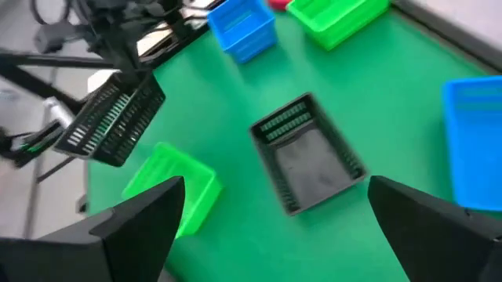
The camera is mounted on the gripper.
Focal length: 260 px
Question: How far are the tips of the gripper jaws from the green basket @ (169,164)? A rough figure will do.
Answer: 41 cm

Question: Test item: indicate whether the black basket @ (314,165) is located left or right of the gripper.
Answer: right

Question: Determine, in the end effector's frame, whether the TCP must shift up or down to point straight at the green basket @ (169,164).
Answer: down

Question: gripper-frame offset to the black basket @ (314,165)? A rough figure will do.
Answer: right by 8 cm; down by 11 cm; forward by 24 cm

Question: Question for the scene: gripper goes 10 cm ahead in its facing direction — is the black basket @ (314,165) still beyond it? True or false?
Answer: true

